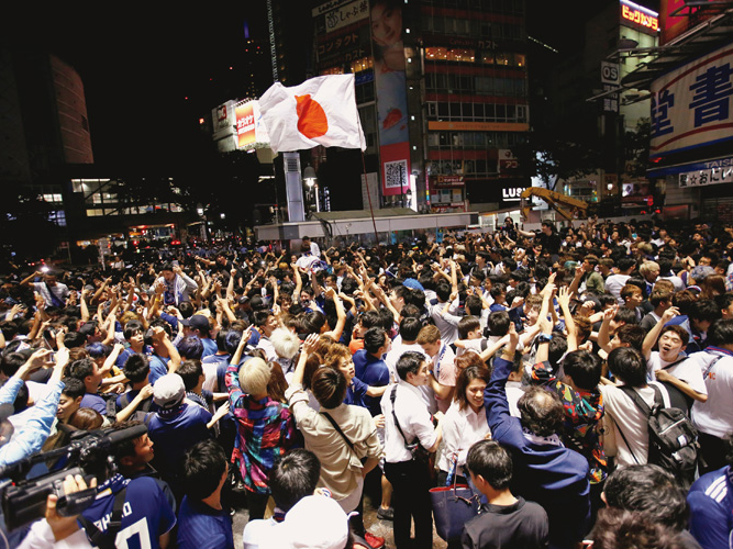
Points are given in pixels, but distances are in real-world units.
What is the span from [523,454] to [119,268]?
706 inches

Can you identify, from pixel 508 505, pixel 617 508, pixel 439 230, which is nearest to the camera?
pixel 617 508

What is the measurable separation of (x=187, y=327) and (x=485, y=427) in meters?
3.88

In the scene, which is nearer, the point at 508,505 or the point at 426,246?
the point at 508,505

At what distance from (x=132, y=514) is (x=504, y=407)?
7.28ft

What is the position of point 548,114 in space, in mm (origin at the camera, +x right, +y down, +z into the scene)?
(22372, -19603, 50306)

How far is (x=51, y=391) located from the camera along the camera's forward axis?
2693 millimetres

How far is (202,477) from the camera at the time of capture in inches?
83.3

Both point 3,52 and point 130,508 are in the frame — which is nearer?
point 130,508

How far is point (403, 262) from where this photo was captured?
10163 mm

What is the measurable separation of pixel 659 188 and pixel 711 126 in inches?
1068

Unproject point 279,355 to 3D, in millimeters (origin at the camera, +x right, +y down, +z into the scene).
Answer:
(-856, 797, 4056)

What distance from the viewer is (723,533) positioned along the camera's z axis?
70.8 inches

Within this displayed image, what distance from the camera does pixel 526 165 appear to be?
1563 inches

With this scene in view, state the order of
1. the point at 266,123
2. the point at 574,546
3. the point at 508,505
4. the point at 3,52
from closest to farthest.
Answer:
the point at 508,505 → the point at 574,546 → the point at 266,123 → the point at 3,52

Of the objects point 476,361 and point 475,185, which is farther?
point 475,185

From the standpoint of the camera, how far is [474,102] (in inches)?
1563

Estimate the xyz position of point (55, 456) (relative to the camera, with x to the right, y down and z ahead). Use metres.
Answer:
(-1.28, 0.75, 1.70)

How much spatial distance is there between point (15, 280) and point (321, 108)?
1353 cm

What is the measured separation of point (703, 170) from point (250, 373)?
1728cm

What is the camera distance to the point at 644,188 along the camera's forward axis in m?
40.4

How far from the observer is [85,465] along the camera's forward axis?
1.84 metres

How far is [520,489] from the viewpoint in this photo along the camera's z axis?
2436 millimetres
